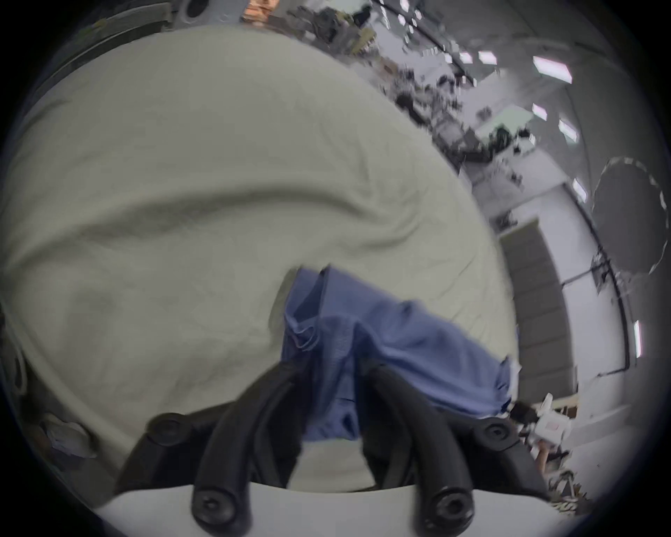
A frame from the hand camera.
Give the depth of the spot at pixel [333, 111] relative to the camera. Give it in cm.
28 cm
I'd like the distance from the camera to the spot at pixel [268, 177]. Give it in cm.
15 cm
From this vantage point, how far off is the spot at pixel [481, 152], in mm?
1834 mm
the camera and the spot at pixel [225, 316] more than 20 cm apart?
nope
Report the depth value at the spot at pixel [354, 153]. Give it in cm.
25 cm
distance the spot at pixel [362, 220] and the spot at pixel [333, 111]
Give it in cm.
24 cm
